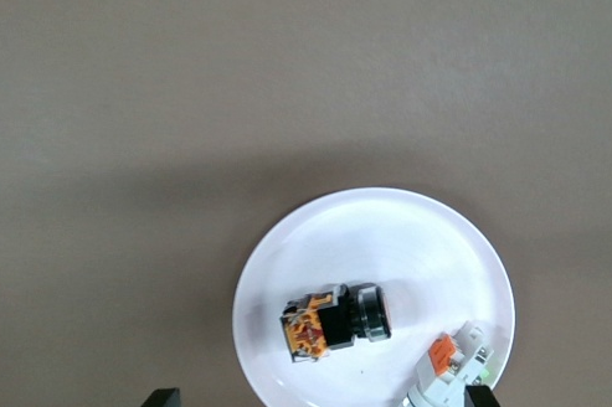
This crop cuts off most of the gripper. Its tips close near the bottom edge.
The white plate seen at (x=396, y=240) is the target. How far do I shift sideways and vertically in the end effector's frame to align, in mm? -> 40 mm right, then 29 mm up
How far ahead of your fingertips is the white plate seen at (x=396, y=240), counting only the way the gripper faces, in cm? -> 15.8 cm
